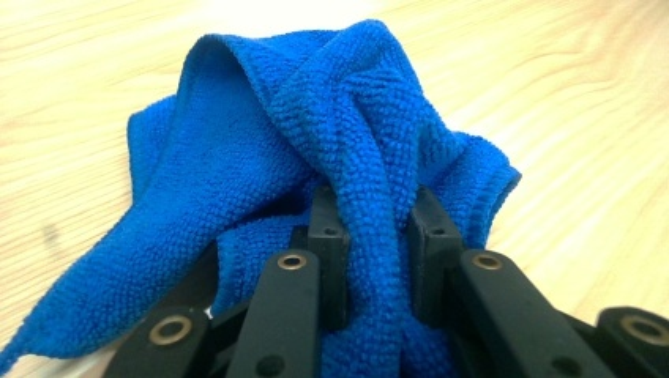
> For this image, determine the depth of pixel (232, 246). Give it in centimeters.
approx. 9.4 centimeters
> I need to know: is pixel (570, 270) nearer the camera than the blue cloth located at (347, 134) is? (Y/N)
N
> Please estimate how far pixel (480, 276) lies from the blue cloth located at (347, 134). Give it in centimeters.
approx. 4.5 centimeters
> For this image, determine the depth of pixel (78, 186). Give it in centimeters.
approx. 13.8 centimeters
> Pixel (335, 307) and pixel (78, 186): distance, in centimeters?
approx. 12.4 centimeters
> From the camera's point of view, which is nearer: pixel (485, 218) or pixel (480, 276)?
pixel (480, 276)
